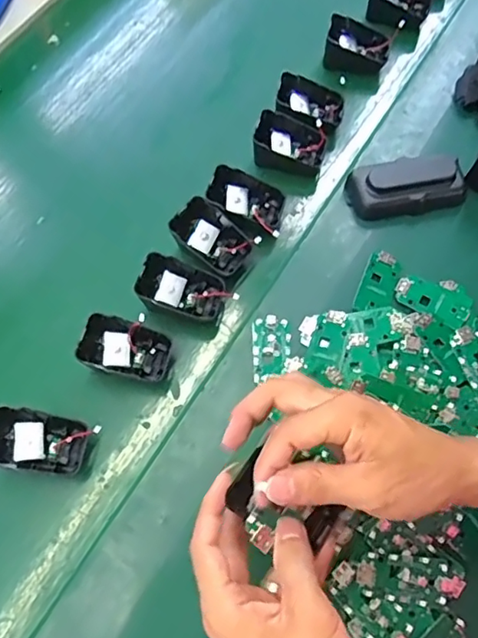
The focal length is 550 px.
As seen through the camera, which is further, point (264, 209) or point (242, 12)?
point (242, 12)

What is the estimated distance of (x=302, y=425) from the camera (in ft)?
0.996

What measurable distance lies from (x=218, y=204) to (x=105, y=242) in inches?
7.57

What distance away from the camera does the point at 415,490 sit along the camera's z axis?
11.48 inches

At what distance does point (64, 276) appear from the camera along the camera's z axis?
629 millimetres

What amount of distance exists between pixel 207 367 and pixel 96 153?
28.6cm

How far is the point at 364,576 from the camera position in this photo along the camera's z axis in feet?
1.205

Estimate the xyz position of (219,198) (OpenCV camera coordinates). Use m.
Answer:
(-0.017, -0.105, 0.492)

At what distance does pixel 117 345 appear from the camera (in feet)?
1.467

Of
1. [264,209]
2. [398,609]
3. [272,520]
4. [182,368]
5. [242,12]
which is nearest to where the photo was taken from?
[272,520]

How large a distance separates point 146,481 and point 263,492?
0.470 ft

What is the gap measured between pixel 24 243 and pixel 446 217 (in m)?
0.439

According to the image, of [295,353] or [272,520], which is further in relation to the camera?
[295,353]

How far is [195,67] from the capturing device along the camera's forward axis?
616mm

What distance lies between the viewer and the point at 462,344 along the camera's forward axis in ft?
1.459

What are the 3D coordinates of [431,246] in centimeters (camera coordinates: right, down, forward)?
(17.8, -6.6, 49.9)

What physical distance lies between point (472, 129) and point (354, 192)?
0.523 ft

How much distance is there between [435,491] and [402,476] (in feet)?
0.074

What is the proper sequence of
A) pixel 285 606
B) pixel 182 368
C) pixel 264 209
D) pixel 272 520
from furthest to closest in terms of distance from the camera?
pixel 264 209
pixel 182 368
pixel 272 520
pixel 285 606

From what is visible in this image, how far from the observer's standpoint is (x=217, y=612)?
280 mm

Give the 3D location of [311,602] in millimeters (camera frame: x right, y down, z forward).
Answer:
(38, 148, 276)

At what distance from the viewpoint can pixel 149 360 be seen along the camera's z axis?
17.72 inches

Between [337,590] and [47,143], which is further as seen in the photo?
[47,143]
